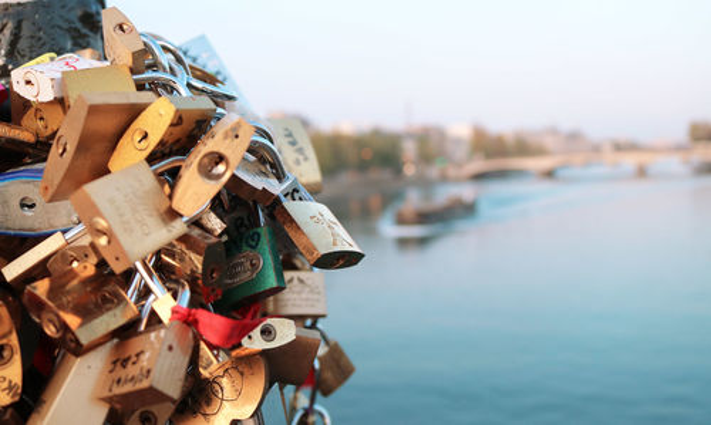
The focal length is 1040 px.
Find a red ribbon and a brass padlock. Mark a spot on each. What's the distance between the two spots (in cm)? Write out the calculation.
Red ribbon: at (216, 326), depth ≈ 42.5 cm
Brass padlock: at (309, 219), depth ≈ 48.6 cm
Difference in the image plane ≈ 5.6 cm
Depth difference = 48.6 − 42.5 = 6.1 cm
Total distance = √(difference in the image plane² + depth difference²) = √(5.6² + 6.1²) = 8.3 cm
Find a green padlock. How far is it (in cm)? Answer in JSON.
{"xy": [250, 269], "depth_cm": 47.9}
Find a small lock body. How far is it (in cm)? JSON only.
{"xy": [127, 215], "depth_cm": 40.8}
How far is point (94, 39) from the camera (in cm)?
58.4
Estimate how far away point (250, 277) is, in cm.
47.8
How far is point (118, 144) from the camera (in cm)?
43.9
